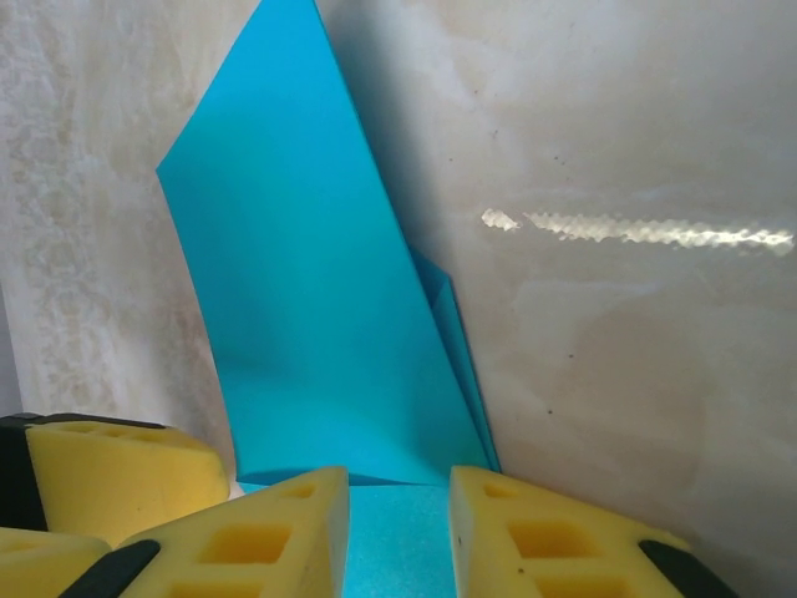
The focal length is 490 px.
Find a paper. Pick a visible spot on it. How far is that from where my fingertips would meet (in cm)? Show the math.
Where the fingertips would meet: at (402, 489), depth ≈ 9.3 cm
Paper: at (336, 374), depth ≈ 11.0 cm
Ahead = object depth − fingertip depth = 11.0 − 9.3 = 1.7 cm
Right of the fingertips ≈ -1.5 cm
Down from the fingertips ≈ -2.0 cm
Straight-line distance = √(ahead² + right² + down²) = √(1.7² + (-1.5)² + (-2.0)²) = 3.0 cm
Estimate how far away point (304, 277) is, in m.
0.110
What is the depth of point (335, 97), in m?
0.092
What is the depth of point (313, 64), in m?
0.093
